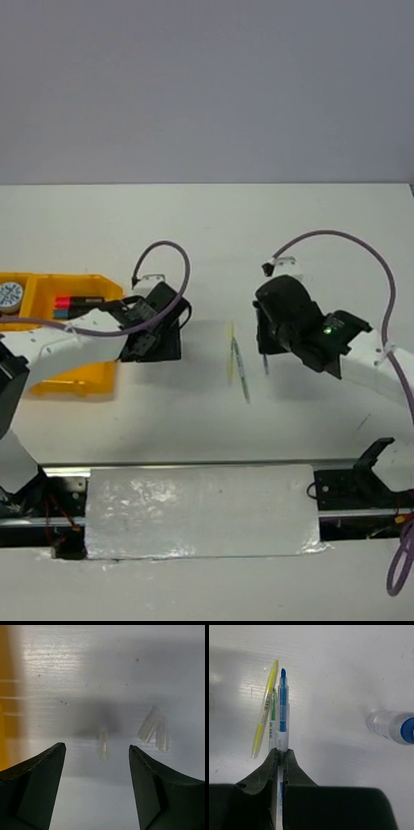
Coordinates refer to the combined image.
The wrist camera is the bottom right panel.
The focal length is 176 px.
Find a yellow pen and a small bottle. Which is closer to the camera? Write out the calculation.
Yellow pen: at (264, 711), depth ≈ 25.8 cm
Small bottle: at (392, 726), depth ≈ 16.3 cm
Comparison: 16.3 < 25.8
Closer to the camera: small bottle
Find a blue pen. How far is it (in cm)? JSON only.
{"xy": [282, 710], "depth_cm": 13.1}
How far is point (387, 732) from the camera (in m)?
0.173
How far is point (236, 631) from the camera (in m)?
0.248
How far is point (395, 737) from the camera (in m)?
0.162
